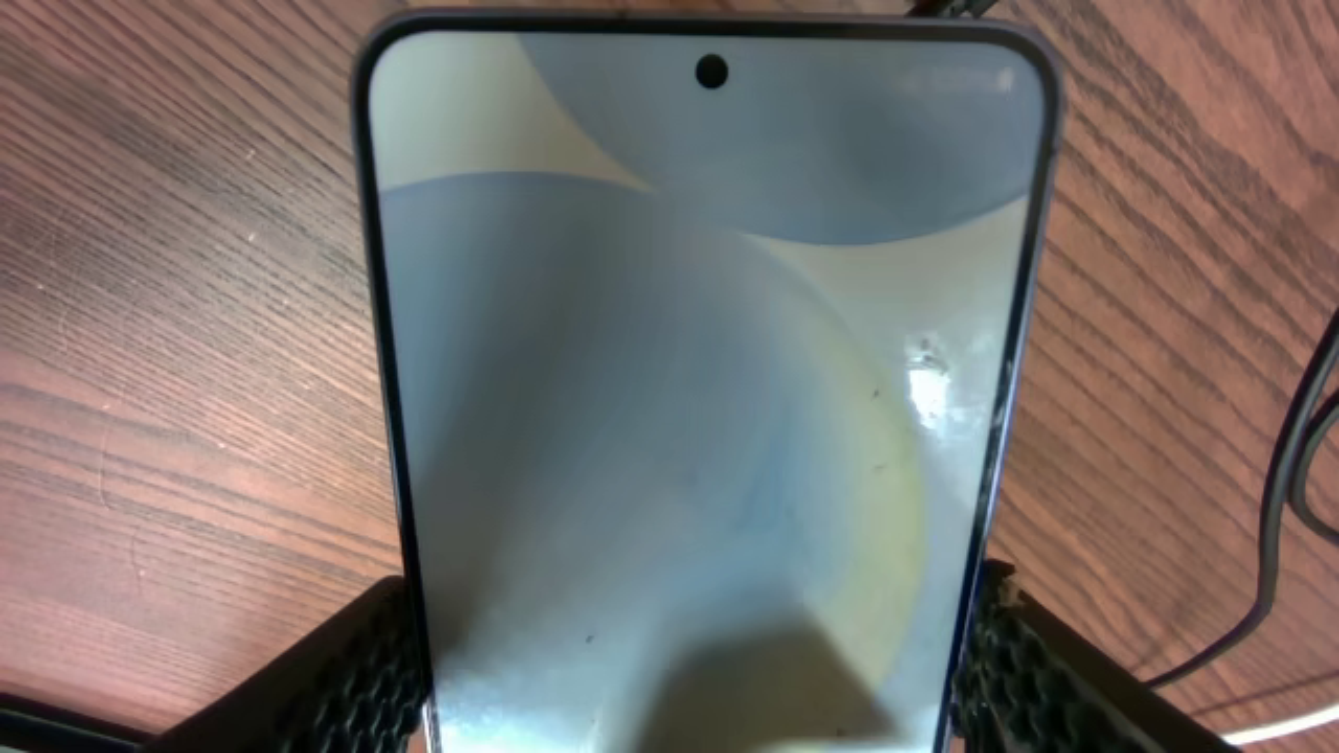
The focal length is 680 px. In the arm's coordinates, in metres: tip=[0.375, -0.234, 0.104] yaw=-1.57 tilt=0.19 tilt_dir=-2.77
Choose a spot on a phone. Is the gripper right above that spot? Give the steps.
Phone: pixel (704, 212)
Where the gripper would land: (664, 618)
Error right in the picture ≈ 0.004 m
Error up in the picture ≈ 0.056 m
Picture right, in the arm's axes = (cos(yaw), sin(yaw)) = (cos(-1.57), sin(-1.57)) = (0.001, -1.000)
Picture up, in the arm's axes = (-sin(yaw), cos(yaw)) = (1.000, 0.001)
Move = error right × picture right + error up × picture up = 0.004 × (0.001, -1.000) + 0.056 × (1.000, 0.001) = (0.056, -0.004) m
Goal = tip + move = (0.375, -0.234) + (0.056, -0.004) = (0.431, -0.238) m
Distance to move = √(0.056² + (-0.004)²) = 0.056 m
Lined up (within 0.02 m)? 0.056 ≥ 0.02, so no
